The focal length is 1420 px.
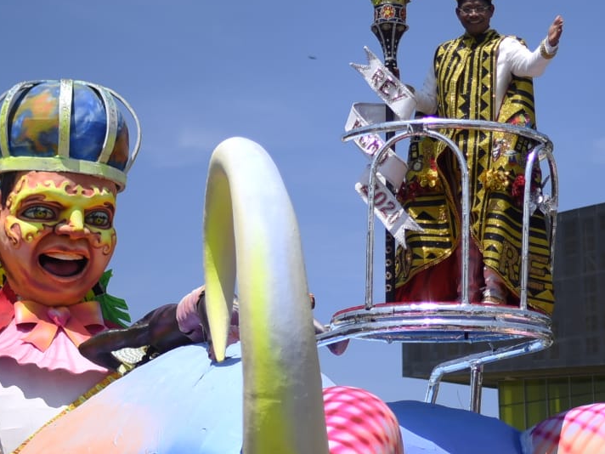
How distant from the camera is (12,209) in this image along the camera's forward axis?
22.1 feet

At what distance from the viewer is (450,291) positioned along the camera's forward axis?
524 cm

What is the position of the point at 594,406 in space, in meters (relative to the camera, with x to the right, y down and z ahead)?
(0.97, 0.60, 4.72)

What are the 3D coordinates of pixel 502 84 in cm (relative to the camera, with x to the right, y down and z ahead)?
(76, -54, 540)

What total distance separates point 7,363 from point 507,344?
2414 mm

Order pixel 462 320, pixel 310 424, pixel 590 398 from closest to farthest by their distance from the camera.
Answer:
pixel 310 424, pixel 462 320, pixel 590 398

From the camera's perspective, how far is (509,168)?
5.11 m

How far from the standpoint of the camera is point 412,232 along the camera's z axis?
17.1 ft

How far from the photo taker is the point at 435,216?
17.1ft

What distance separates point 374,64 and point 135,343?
1394 millimetres

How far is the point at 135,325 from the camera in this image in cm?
545

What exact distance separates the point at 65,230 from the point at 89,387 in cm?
75

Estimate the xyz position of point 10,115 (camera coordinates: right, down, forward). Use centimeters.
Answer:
(-138, -53, 673)

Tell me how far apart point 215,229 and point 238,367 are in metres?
0.71

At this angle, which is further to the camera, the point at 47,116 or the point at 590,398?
the point at 590,398

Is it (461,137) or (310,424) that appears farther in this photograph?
(461,137)

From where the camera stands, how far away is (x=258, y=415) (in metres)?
3.10

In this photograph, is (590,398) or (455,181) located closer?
(455,181)

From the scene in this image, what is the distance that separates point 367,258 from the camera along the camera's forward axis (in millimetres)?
4906

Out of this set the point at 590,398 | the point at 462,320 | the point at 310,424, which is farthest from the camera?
the point at 590,398

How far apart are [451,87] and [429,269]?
0.74 m

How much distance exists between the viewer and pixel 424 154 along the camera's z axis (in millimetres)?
5198

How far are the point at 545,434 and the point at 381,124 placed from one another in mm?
1194
